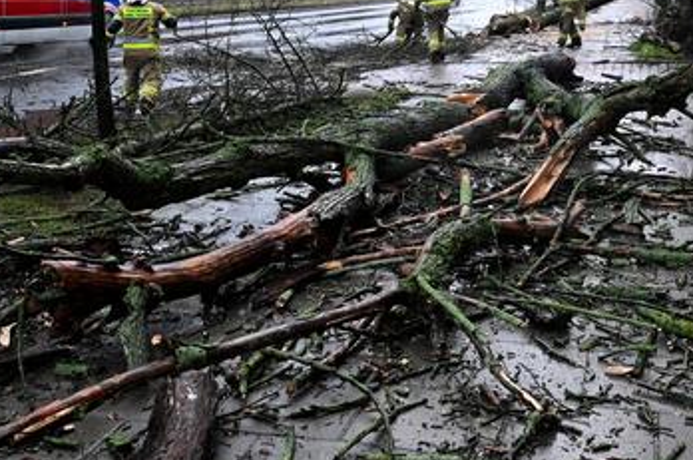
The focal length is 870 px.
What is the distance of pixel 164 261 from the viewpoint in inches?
192

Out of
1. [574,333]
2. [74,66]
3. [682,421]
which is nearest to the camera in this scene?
[682,421]

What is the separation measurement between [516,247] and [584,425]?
2.12 metres

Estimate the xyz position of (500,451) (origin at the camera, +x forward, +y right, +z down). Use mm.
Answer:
(3441, 614, 872)

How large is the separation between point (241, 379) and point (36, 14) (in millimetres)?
15753

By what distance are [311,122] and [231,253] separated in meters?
3.74

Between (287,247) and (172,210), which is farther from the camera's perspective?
(172,210)

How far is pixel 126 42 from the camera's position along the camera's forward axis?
419 inches

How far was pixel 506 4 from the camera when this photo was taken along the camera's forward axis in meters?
41.5

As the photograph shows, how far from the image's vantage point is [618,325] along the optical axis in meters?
4.54

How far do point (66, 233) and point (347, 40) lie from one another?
612 inches

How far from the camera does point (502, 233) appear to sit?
5510 mm

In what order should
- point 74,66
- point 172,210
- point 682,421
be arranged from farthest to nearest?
point 74,66
point 172,210
point 682,421

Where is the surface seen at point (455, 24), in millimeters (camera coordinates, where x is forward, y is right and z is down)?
(27081, 3457, -6527)

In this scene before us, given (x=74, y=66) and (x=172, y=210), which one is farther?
(x=74, y=66)

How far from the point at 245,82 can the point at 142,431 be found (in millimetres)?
6334

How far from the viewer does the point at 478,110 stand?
872 cm

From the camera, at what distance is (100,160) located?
4877mm

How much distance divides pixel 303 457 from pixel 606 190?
4.10 m

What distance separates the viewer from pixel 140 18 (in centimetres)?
1067

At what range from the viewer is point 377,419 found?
370 cm

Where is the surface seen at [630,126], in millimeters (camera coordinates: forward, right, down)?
(9822, 3305, -1205)

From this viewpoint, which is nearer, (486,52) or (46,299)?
(46,299)
